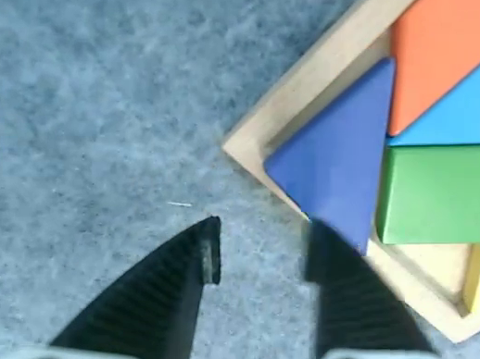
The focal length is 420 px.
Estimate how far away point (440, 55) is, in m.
0.114
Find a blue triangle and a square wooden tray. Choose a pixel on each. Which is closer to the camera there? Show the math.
Blue triangle: at (327, 167), depth ≈ 12.7 cm
Square wooden tray: at (425, 273), depth ≈ 15.4 cm
Depths: 12.7 < 15.4
Answer: blue triangle
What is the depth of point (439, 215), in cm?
13.4
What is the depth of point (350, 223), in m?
0.135
